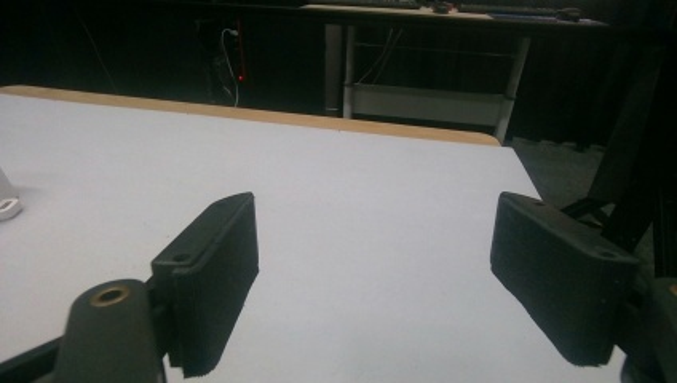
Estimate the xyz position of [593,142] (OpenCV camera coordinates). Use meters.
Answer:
(1.661, -0.315, 2.241)

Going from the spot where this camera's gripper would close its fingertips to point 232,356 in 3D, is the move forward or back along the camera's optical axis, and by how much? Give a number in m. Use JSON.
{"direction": "forward", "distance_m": 0.054}

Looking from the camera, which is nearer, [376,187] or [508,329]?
[508,329]

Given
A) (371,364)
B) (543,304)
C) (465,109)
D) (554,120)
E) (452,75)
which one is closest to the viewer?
(543,304)

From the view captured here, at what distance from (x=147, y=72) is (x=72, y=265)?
1584 mm

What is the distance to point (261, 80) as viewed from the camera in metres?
2.22

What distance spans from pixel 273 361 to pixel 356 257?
0.286 feet

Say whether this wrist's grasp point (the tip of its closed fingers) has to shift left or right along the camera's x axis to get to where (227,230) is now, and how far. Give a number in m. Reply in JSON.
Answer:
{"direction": "left", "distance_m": 0.034}

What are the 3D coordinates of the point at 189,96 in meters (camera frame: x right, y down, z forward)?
(-0.710, -0.452, 1.652)

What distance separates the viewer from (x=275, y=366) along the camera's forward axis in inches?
6.44

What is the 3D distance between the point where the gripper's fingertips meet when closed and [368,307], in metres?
0.10

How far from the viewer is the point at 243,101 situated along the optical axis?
2.24m

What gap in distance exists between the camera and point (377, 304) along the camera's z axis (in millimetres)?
198

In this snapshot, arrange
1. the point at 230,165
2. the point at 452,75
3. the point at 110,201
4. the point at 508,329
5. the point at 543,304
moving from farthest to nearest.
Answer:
the point at 452,75
the point at 230,165
the point at 110,201
the point at 508,329
the point at 543,304

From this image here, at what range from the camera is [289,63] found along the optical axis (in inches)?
83.75

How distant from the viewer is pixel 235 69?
2.13 metres

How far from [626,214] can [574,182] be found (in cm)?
72.0

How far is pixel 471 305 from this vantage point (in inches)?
7.89

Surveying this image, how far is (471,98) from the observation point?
174.8 centimetres

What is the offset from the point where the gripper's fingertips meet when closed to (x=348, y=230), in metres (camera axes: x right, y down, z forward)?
(-0.001, 0.023, 0.144)

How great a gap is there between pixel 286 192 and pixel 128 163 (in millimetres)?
161

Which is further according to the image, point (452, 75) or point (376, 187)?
point (452, 75)

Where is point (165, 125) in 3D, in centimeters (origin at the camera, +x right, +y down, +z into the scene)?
(-20.9, -8.0, 41.8)

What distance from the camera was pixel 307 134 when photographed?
1.349ft

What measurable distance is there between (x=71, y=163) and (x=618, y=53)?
2.62m

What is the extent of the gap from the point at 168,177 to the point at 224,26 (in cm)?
197.8

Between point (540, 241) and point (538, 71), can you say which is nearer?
point (540, 241)
